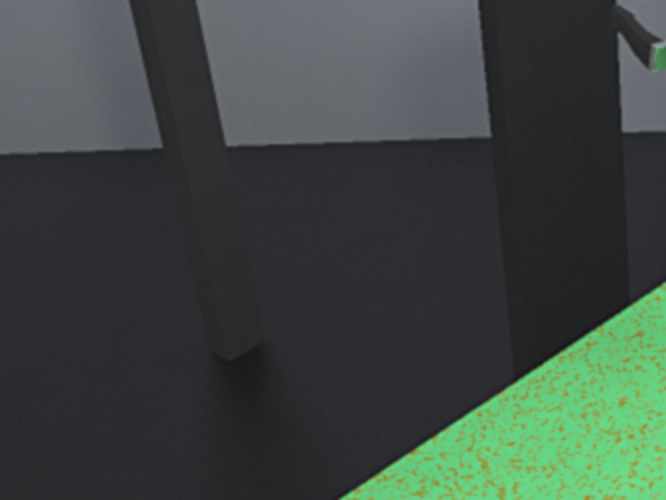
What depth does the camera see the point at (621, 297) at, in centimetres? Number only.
200
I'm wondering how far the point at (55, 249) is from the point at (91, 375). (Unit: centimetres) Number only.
49
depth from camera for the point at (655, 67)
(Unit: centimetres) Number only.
94
